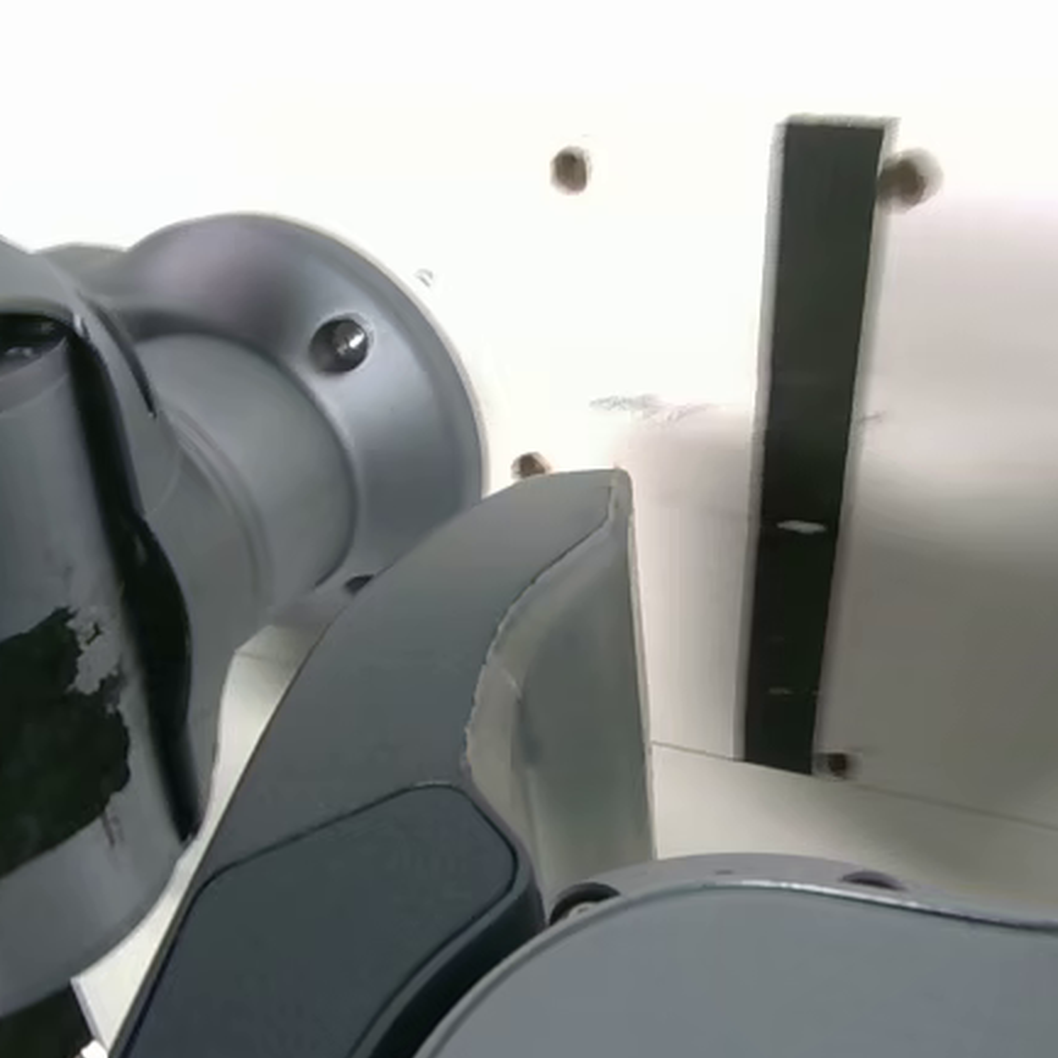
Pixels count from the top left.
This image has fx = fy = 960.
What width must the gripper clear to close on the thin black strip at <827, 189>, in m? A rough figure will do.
0.02m.
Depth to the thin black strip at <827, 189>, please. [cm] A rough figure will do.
18cm.
